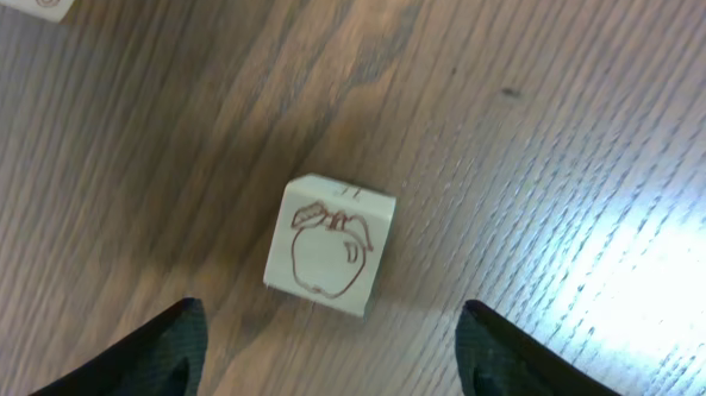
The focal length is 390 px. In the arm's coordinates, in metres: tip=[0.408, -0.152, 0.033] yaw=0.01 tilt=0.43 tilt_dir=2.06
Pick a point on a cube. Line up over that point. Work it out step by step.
Cube: at (333, 218)
Going straight down, the gripper lands at: (332, 302)
Error right in the image ≈ 0.000 m
Error up in the image ≈ 0.023 m
Image right, in the arm's axes = (cos(yaw), sin(yaw)) = (cos(0.01), sin(0.01)) = (1.000, 0.010)
Image up, in the arm's axes = (-sin(yaw), cos(yaw)) = (-0.010, 1.000)
Move = error right × image right + error up × image up = 0.000 × (1.000, 0.010) + 0.023 × (-0.010, 1.000) = (0.000, 0.023) m
Goal = tip + move = (0.408, -0.152) + (0.000, 0.023) = (0.408, -0.129) m
Length of the move = √(0.000² + 0.023²) = 0.023 m
Lined up before the move (within 0.02 m)? 0.023 ≥ 0.02, so no
